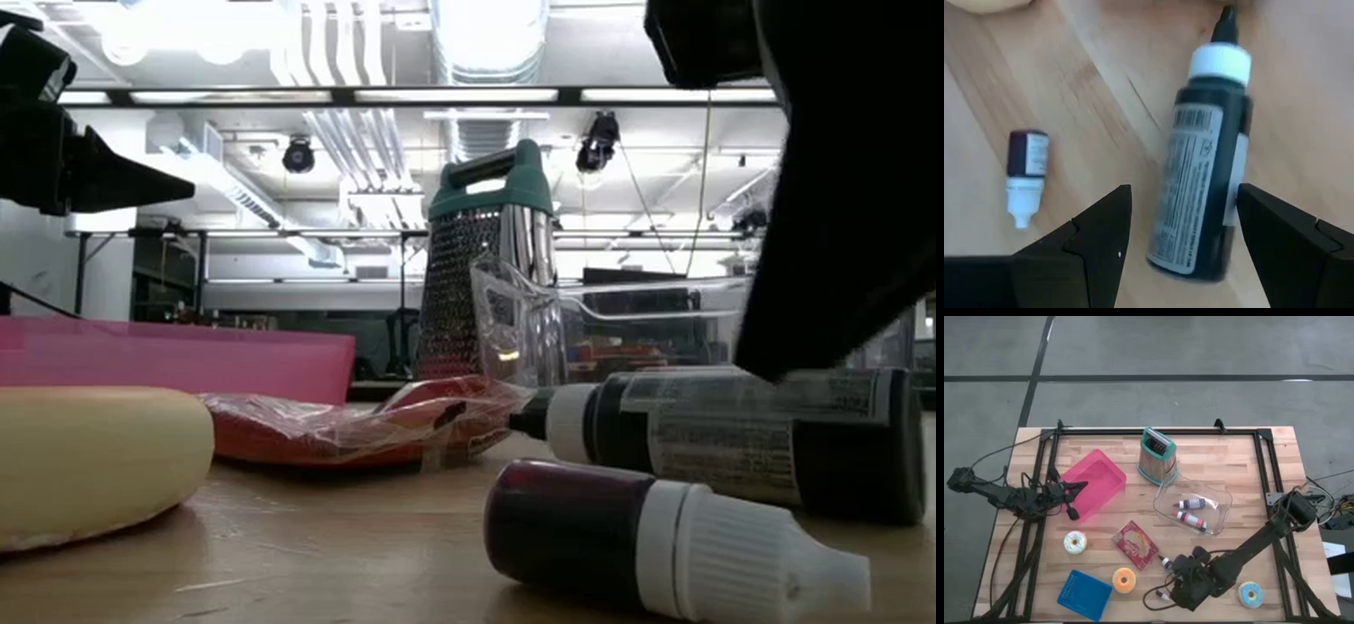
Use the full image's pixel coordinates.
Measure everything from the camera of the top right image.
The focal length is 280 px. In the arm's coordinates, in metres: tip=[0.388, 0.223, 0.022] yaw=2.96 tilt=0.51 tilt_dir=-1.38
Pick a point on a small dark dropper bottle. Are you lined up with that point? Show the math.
Small dark dropper bottle: at (1024, 172)
Going straight down, the gripper lands at: (1191, 201)
Gap right in the picture ≈ -0.083 m
Gap up in the picture ≈ 0.012 m
Picture right, in the arm's axes = (cos(yaw), sin(yaw)) = (cos(2.96), sin(2.96)) = (-0.984, 0.181)
Picture up, in the arm's axes = (-sin(yaw), cos(yaw)) = (-0.181, -0.984)
Move = gap right · picture right + gap up · picture up = -0.083 · (-0.984, 0.181) + 0.012 · (-0.181, -0.984) = (0.080, -0.027) m
New position = tip + move = (0.388, 0.223) + (0.080, -0.027) = (0.468, 0.196) m
Distance to move = √(0.080² + (-0.027)²) = 0.084 m
Lined up (within 0.02 m)? 0.084 ≥ 0.02, so no
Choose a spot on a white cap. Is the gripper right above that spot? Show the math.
White cap: at (1220, 63)
Going straight down, the gripper lands at: (1191, 201)
Gap right in the picture ≈ 0.012 m
Gap up in the picture ≈ 0.056 m
Picture right, in the arm's axes = (cos(yaw), sin(yaw)) = (cos(2.96), sin(2.96)) = (-0.984, 0.181)
Picture up, in the arm's axes = (-sin(yaw), cos(yaw)) = (-0.181, -0.984)
Move = gap right · picture right + gap up · picture up = 0.012 · (-0.984, 0.181) + 0.056 · (-0.181, -0.984) = (-0.022, -0.053) m
New position = tip + move = (0.388, 0.223) + (-0.022, -0.053) = (0.366, 0.170) m
Distance to move = √((-0.022)² + (-0.053)²) = 0.057 m
Lined up (within 0.02 m)? 0.057 ≥ 0.02, so no
